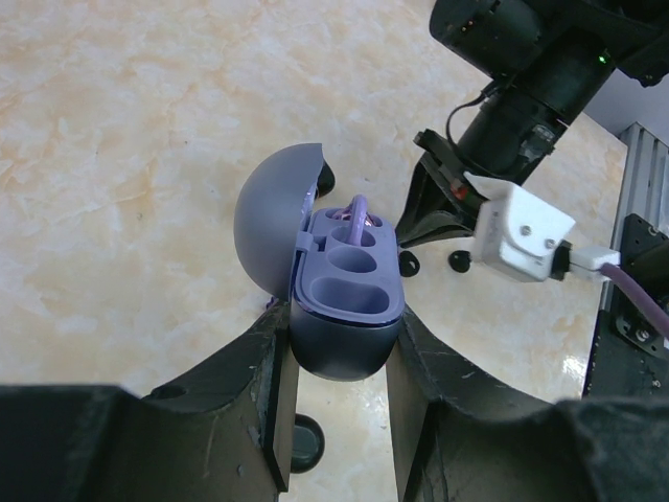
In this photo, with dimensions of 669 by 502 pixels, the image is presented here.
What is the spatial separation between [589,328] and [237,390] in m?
0.518

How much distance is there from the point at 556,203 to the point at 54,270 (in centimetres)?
54.6

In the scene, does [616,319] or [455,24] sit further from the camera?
[616,319]

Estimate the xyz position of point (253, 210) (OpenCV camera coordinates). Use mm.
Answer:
(-20, -10, 113)

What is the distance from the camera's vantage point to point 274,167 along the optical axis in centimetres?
12.3

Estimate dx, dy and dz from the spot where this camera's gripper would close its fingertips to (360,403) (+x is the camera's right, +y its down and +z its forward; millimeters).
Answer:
(19, 104, 218)

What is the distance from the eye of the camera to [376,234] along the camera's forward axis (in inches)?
5.21

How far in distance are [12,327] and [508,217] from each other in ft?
1.072

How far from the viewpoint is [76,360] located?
310mm

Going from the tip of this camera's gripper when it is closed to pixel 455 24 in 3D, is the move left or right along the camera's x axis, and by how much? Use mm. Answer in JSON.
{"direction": "right", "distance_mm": 69}

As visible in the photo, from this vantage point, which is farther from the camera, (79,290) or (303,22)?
(303,22)

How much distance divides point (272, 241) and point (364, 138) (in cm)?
40.7

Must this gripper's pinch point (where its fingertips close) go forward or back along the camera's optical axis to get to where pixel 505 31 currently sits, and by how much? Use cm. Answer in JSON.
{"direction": "forward", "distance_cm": 11.4}

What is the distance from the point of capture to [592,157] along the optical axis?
0.640 meters

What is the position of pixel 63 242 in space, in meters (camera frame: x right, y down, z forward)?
(-0.204, -0.007, 0.340)

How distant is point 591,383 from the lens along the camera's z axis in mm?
459

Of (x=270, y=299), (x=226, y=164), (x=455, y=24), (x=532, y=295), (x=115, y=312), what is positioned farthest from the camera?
(x=532, y=295)

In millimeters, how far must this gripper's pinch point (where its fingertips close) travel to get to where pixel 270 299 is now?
236

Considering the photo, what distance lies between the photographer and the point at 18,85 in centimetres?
38.2

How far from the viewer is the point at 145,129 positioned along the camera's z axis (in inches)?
15.99

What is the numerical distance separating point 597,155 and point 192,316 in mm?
608

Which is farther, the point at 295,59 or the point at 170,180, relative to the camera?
the point at 295,59

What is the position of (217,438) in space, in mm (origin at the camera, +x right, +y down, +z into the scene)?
(-13, 21, 51)

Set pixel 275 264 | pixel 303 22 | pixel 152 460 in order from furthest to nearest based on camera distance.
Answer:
pixel 303 22
pixel 275 264
pixel 152 460

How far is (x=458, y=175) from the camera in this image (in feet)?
0.993

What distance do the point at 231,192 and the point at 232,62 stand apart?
0.535 ft

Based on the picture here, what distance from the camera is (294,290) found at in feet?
0.346
